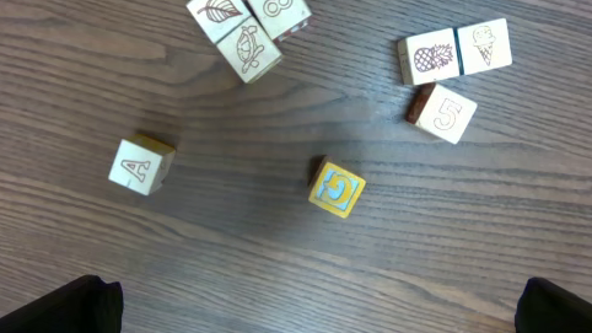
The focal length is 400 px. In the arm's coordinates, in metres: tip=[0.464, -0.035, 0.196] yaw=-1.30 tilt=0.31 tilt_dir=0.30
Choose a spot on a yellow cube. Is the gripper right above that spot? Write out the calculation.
Yellow cube: pixel (339, 184)
Going straight down, the gripper lands at: (304, 165)
Error right in the image ≈ 0.024 m
Error up in the image ≈ -0.008 m
Image right, in the arm's axes = (cos(yaw), sin(yaw)) = (cos(-1.30), sin(-1.30)) = (0.267, -0.964)
Image up, in the arm's axes = (-sin(yaw), cos(yaw)) = (0.964, 0.267)
Move = error right × image right + error up × image up = 0.024 × (0.267, -0.964) + (-0.008) × (0.964, 0.267) = (-0.001, -0.025) m
Goal = tip + move = (0.464, -0.035) + (-0.001, -0.025) = (0.463, -0.060) m
Distance to move = √((-0.001)² + (-0.025)²) = 0.025 m
Lined up (within 0.02 m)? 0.025 ≥ 0.02, so no
